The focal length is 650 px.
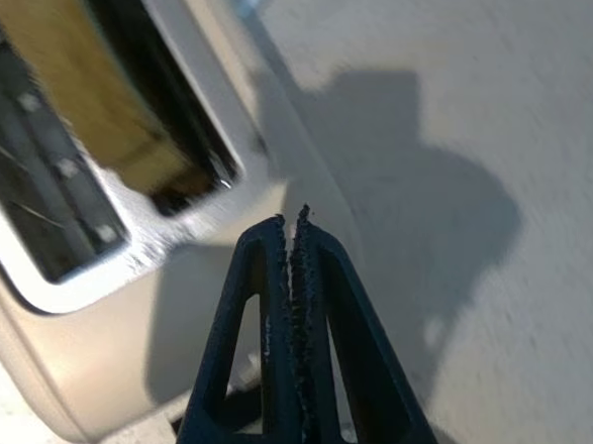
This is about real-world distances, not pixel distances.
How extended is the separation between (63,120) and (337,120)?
22.0 cm

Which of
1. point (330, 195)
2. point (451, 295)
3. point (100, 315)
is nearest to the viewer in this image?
point (100, 315)

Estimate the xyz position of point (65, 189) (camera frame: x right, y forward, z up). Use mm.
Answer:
(-75, 208, 11)

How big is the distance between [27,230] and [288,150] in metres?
0.089

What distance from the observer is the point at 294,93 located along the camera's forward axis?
1.301 ft

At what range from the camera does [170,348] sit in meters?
0.206

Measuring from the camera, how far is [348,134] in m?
0.402

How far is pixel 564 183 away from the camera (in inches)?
16.95

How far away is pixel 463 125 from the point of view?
419 millimetres

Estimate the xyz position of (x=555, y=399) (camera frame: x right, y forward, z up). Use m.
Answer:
(0.159, 0.416, -0.110)

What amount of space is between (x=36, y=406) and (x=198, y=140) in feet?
0.332

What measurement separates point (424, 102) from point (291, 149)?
21.3 centimetres

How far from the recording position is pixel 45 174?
0.206 m

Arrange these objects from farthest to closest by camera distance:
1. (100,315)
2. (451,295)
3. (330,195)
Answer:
(451,295) → (330,195) → (100,315)

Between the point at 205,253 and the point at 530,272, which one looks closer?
the point at 205,253

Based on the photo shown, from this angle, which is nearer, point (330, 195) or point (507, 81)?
point (330, 195)

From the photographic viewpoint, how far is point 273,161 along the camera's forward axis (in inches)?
8.62

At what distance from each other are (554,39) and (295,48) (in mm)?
165

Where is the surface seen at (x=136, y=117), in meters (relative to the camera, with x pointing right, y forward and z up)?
(-0.051, 0.208, 0.033)

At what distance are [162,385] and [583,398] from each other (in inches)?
12.30

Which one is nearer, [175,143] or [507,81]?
[175,143]

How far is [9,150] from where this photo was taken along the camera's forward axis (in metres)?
0.203

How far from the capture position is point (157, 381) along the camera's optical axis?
0.207m
